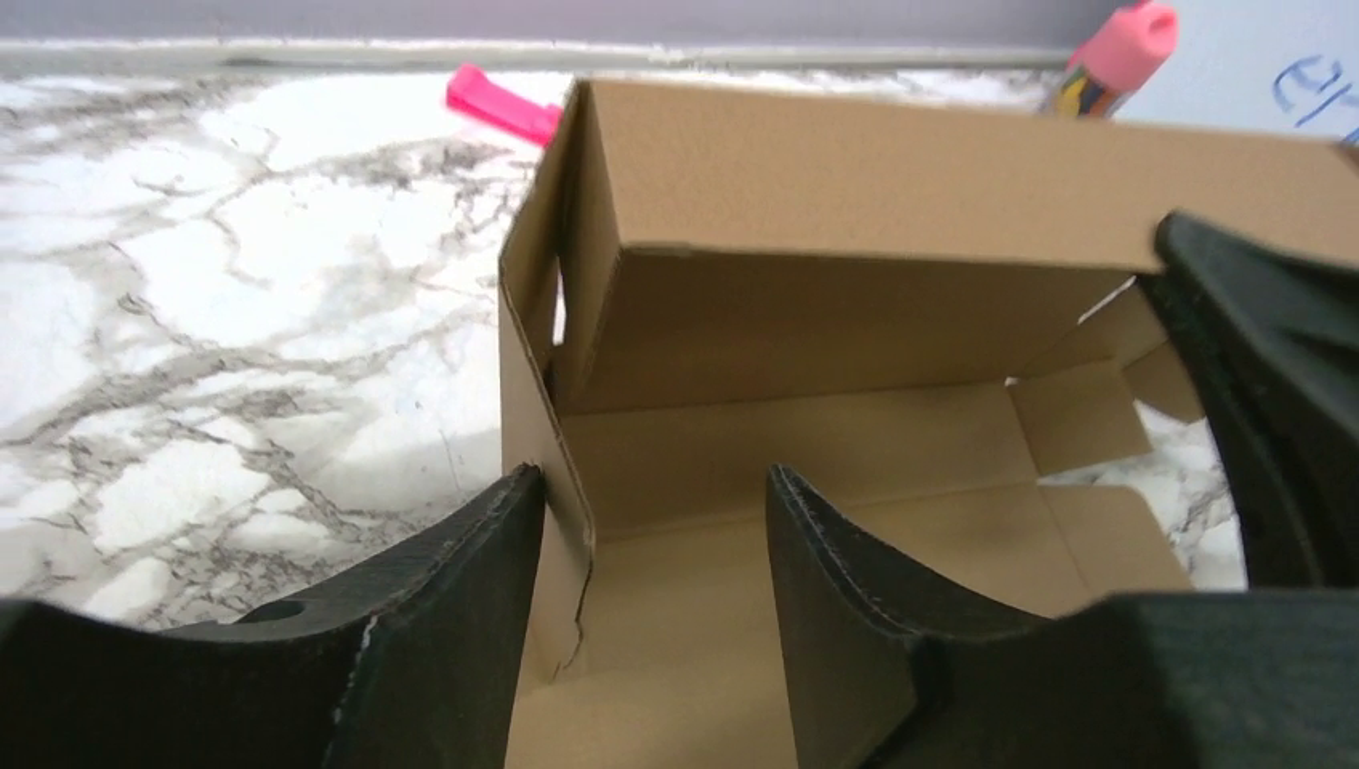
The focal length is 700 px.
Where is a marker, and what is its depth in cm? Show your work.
Location: (1121, 56)
Edge pixels: (1088, 40), (1136, 88)
Span in the image = √((1136 - 1088)² + (88 - 40)²) = 68 px
Actual span ≈ 4.2 cm
Distance from the camera = focal length × actual span / span in the image = 700 × 4.2 / 68 = 43.2 cm
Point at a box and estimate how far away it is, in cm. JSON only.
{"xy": [837, 260], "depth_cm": 15.7}
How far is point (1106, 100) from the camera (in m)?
0.43
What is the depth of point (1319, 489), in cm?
15.9
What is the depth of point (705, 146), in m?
0.16
